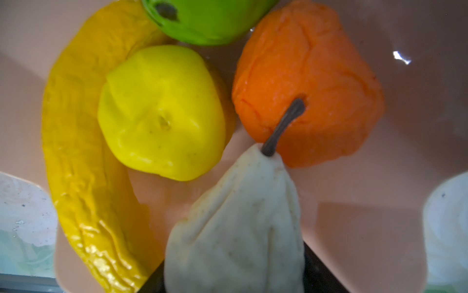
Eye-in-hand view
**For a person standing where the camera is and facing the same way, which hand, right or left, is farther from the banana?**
right

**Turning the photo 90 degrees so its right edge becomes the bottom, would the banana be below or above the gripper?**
above

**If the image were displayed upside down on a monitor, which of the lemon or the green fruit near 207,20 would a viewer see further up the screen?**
the lemon

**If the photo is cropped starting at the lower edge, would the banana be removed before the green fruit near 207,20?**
yes

